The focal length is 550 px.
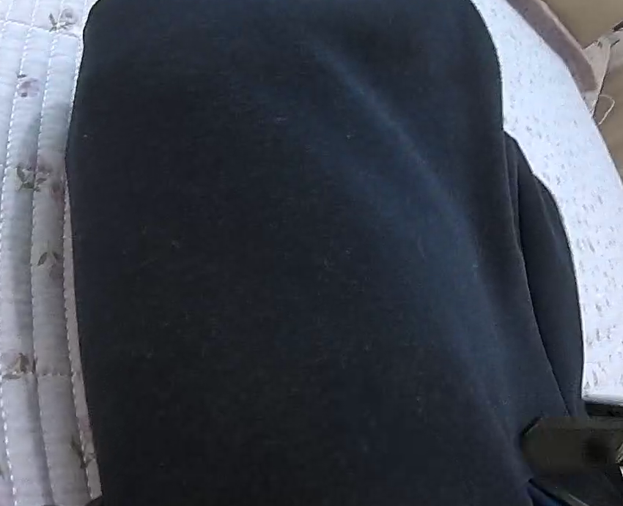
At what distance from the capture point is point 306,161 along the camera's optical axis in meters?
0.12

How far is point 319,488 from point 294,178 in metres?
0.06

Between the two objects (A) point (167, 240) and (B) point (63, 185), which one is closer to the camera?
(A) point (167, 240)

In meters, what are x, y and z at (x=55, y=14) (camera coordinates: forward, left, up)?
(0.176, 0.095, 0.092)

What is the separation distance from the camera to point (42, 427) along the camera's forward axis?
119mm

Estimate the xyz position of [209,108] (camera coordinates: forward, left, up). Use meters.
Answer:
(0.115, 0.022, 0.032)

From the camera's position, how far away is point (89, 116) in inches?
4.73

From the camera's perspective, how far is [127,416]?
0.10 meters

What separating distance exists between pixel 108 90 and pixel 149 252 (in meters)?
0.04

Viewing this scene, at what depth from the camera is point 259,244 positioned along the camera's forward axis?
0.11 metres

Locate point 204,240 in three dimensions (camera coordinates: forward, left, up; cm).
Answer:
(10.7, 2.1, 0.3)

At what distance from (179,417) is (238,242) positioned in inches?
1.38

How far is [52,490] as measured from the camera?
11.3 cm

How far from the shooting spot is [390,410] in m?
0.10

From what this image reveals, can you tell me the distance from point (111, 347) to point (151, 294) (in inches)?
0.53

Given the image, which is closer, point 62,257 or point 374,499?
point 374,499

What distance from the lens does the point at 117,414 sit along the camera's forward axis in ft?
0.33

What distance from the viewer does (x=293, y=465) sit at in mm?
92

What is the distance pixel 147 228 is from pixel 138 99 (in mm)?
31
